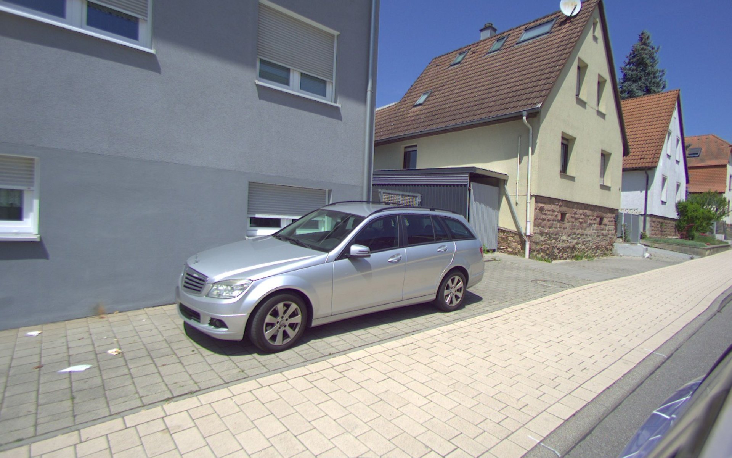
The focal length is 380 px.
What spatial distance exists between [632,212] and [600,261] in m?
7.37

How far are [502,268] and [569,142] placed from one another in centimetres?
734

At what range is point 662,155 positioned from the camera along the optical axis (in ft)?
69.3

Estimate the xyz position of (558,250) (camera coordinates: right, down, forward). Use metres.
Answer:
(6.68, 0.86, 12.82)

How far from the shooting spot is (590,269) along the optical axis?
10.2m

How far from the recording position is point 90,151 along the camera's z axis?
4522 millimetres

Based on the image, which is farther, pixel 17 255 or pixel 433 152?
pixel 433 152

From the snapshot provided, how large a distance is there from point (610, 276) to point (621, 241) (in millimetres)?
9318

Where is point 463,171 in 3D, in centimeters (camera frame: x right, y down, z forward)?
(315, -156, 1162)

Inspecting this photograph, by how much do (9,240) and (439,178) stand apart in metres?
10.6

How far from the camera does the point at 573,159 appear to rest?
44.8 ft

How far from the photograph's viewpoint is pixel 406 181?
1345 centimetres

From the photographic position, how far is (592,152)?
47.3 feet

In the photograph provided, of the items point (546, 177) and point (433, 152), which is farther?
point (433, 152)

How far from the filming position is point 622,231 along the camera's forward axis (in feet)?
57.5

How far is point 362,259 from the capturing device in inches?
173

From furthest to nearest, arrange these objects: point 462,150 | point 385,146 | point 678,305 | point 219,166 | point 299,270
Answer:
1. point 385,146
2. point 462,150
3. point 678,305
4. point 219,166
5. point 299,270

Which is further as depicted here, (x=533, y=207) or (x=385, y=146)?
(x=385, y=146)

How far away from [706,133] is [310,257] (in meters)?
57.1

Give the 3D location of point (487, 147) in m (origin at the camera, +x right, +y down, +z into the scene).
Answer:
(4.41, -2.59, 13.20)

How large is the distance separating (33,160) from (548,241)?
12832 millimetres

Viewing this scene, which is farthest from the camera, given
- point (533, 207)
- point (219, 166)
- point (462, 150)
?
point (462, 150)

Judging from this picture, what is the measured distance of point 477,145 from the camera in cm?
1353
